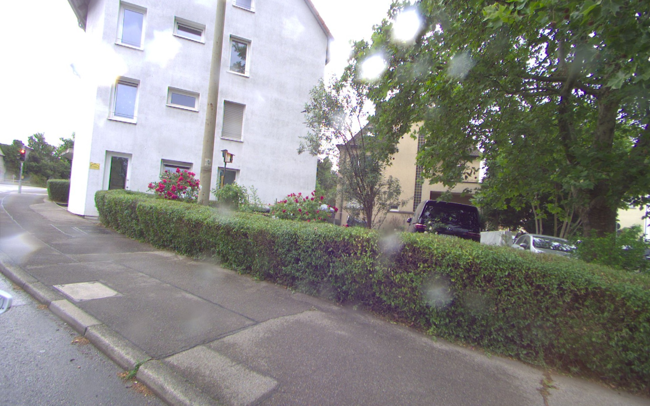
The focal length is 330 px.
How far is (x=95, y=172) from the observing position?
12.2m

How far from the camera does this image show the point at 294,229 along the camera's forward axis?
17.5 feet

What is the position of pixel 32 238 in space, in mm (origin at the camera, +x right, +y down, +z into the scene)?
(-6557, 574, 7459)

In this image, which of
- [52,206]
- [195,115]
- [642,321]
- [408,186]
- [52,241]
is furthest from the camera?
[408,186]

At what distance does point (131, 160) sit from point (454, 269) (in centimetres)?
1302

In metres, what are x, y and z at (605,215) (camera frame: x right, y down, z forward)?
(6.32, 0.08, 7.56)

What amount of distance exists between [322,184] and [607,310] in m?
54.3

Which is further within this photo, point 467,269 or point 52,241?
point 52,241

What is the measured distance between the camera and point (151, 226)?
7808 millimetres

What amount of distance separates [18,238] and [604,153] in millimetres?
12512

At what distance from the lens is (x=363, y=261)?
14.5 feet

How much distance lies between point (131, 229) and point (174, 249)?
6.56ft

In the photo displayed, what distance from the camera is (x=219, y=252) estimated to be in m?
6.37

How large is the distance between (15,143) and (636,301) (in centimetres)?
7858

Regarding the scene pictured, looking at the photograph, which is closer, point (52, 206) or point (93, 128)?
point (93, 128)

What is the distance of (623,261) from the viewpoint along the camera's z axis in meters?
4.65

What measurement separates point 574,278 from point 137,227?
8823 mm

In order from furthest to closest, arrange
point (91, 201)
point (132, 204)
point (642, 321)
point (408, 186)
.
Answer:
point (408, 186)
point (91, 201)
point (132, 204)
point (642, 321)

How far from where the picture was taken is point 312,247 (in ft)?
16.0

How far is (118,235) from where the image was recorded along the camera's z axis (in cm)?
911

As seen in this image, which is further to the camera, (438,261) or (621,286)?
(438,261)

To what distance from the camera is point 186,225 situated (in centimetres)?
686

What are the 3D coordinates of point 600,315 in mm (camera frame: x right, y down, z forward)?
(2571, 935, 3137)
